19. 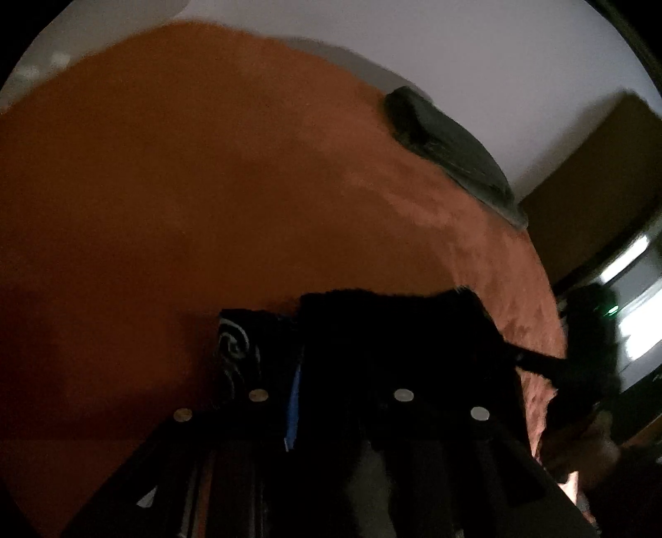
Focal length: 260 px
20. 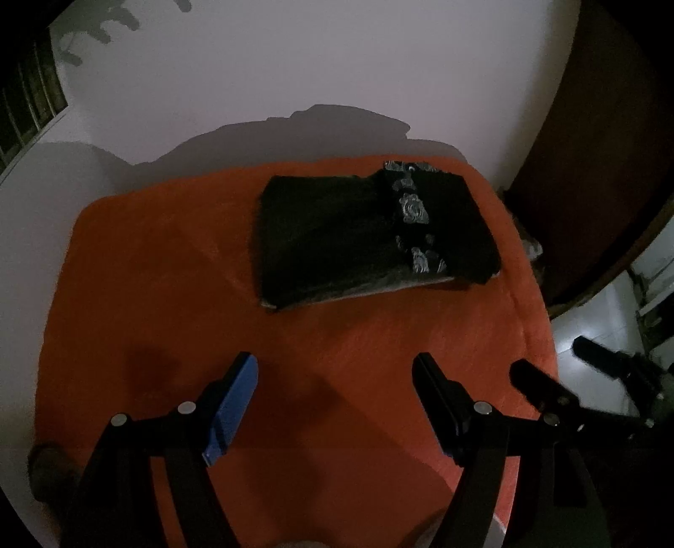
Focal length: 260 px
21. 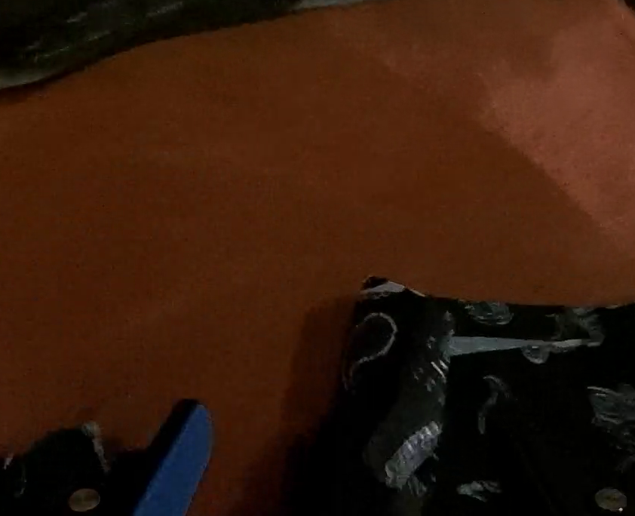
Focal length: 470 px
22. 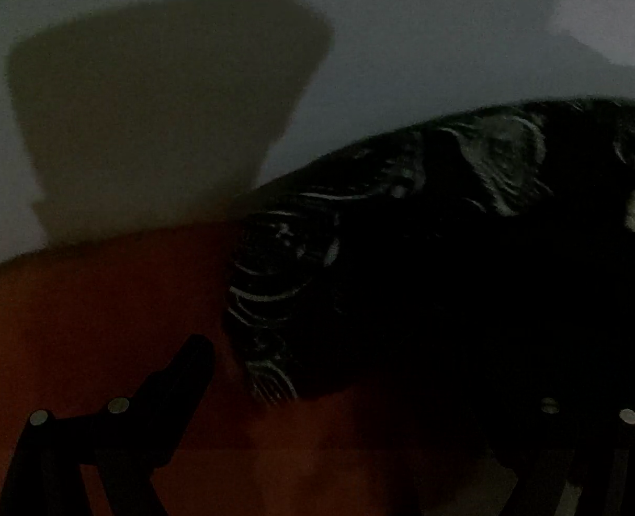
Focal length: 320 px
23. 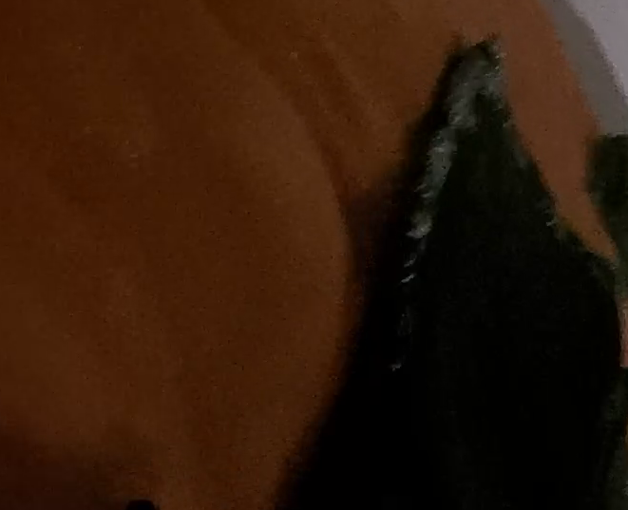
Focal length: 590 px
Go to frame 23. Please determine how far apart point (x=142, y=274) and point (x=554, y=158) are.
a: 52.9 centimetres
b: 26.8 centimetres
a
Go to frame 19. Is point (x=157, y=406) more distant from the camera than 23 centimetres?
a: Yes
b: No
b
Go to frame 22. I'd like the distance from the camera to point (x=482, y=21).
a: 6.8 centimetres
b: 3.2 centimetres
a
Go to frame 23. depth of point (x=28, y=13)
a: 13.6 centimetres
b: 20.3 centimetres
a
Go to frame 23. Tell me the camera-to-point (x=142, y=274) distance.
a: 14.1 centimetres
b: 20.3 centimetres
a
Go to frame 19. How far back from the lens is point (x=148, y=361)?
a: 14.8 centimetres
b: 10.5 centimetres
b
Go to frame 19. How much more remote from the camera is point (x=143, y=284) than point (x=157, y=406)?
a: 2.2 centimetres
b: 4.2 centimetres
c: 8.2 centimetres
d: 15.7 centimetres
a
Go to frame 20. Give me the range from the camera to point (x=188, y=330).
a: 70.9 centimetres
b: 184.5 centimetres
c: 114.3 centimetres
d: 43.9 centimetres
d
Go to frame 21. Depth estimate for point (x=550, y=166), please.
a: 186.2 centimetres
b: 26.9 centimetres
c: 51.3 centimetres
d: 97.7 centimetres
b
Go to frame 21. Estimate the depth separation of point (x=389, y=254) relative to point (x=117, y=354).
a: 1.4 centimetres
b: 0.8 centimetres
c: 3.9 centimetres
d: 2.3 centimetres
c
